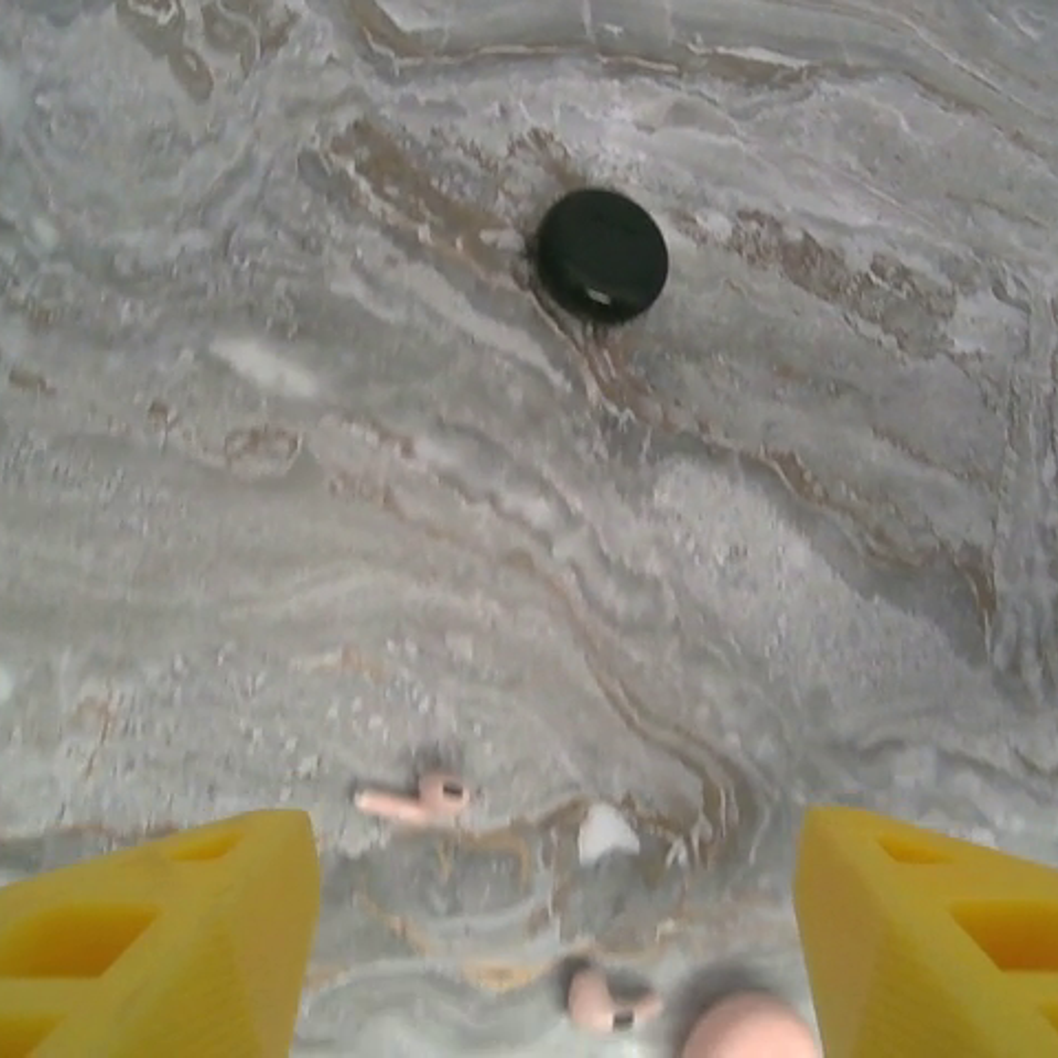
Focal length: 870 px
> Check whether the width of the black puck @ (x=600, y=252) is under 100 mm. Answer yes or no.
yes
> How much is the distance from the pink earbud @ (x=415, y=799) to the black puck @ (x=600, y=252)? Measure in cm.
approx. 18.9 cm
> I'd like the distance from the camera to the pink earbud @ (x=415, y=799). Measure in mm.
approx. 255 mm
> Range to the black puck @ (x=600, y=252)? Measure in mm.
approx. 297 mm
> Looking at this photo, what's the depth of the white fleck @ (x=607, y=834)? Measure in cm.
approx. 27.6 cm
